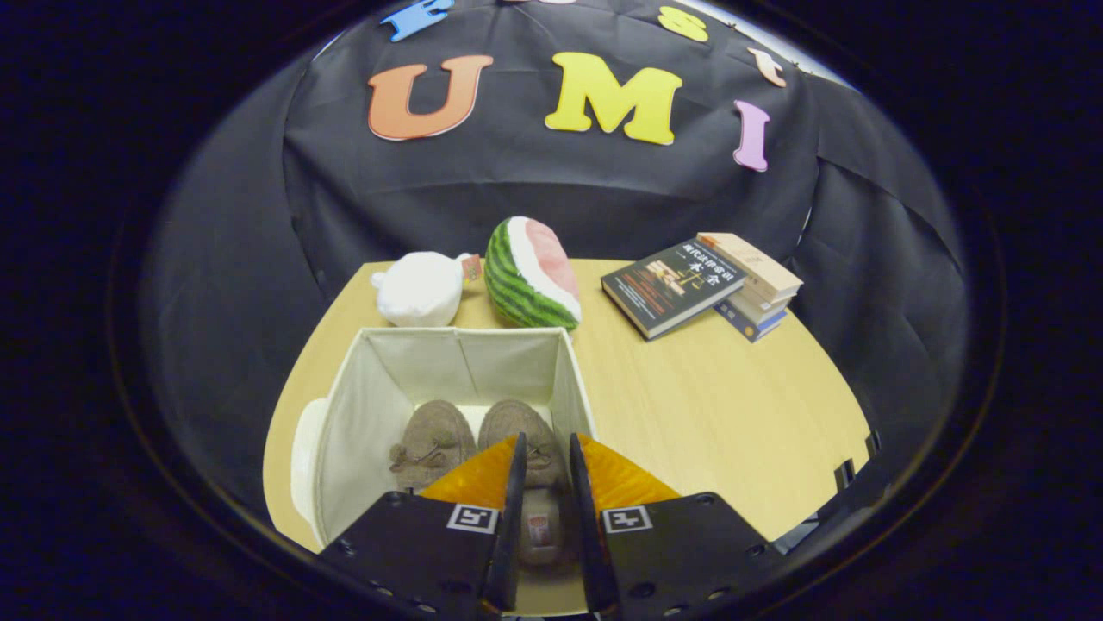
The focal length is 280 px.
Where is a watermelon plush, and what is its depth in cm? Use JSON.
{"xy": [530, 274], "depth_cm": 38.8}
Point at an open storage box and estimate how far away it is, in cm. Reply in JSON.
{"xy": [361, 404], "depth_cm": 19.0}
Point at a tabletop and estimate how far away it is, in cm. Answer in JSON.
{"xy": [714, 404], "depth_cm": 36.2}
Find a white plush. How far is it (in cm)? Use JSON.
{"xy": [420, 289], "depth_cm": 36.9}
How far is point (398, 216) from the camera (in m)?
0.592
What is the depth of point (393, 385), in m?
0.260
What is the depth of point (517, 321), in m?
0.410
